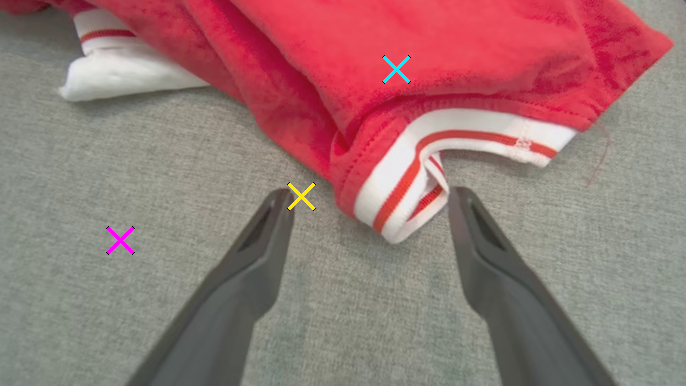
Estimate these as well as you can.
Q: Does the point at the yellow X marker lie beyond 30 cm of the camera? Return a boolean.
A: false
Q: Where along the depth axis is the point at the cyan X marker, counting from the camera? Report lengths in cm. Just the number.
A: 11.0
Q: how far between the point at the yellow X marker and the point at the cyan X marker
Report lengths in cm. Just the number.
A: 6.2
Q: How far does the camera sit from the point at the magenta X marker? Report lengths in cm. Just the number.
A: 14.6
